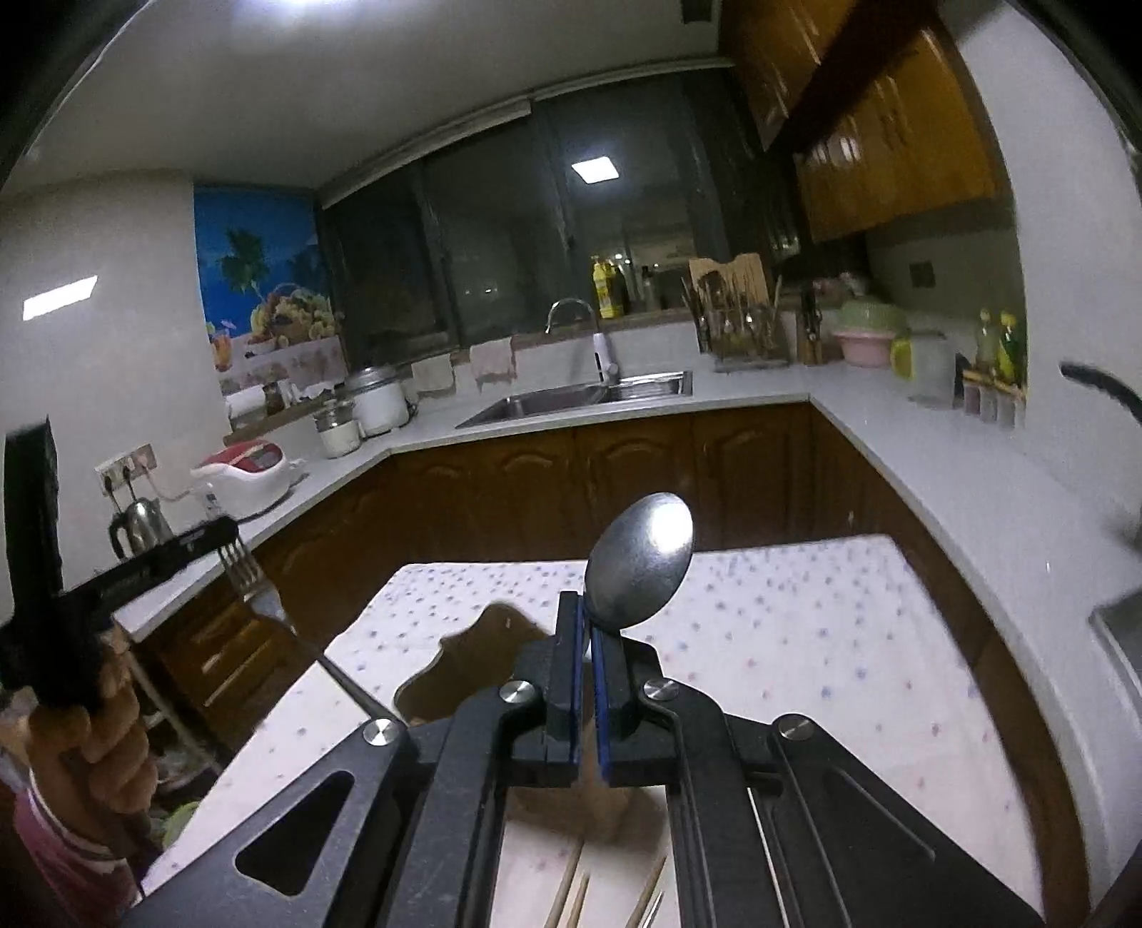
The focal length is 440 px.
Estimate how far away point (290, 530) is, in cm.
105.6
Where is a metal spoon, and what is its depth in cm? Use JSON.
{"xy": [640, 562], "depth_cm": 10.2}
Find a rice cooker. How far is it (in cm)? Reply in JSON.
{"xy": [240, 481], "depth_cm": 96.6}
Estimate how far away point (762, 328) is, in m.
1.360
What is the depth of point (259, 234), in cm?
144.0
